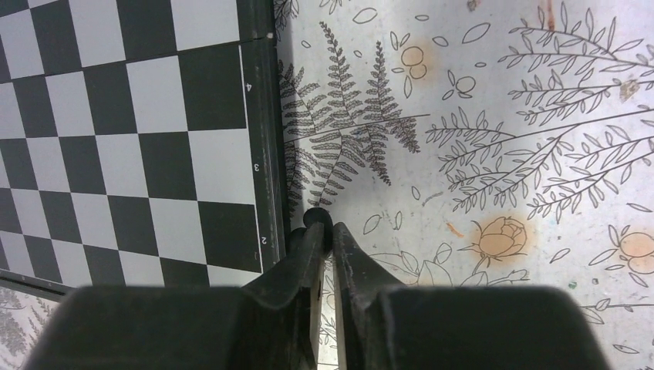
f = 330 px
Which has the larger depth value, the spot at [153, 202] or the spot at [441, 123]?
spot at [153, 202]
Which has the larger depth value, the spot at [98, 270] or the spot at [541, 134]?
spot at [98, 270]
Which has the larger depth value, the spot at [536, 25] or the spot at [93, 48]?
spot at [93, 48]
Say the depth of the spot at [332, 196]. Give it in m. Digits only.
0.164
